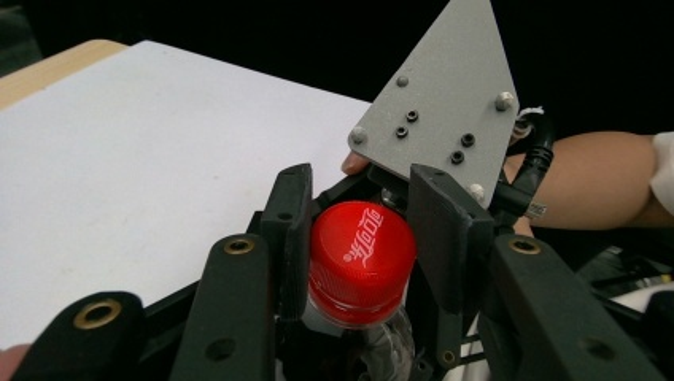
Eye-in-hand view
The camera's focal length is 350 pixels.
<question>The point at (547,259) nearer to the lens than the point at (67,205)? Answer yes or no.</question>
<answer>Yes</answer>
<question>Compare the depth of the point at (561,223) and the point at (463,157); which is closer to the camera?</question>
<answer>The point at (463,157)</answer>
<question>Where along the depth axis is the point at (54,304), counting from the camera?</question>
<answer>About 261 millimeters</answer>
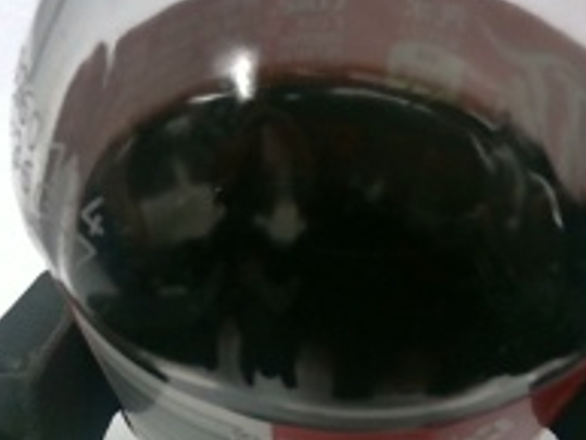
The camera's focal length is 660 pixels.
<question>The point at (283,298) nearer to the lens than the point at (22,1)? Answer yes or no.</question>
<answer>Yes</answer>
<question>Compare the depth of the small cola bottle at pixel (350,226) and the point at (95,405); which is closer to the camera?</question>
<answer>The small cola bottle at pixel (350,226)</answer>
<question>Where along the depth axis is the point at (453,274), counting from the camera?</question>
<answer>About 56 millimeters</answer>
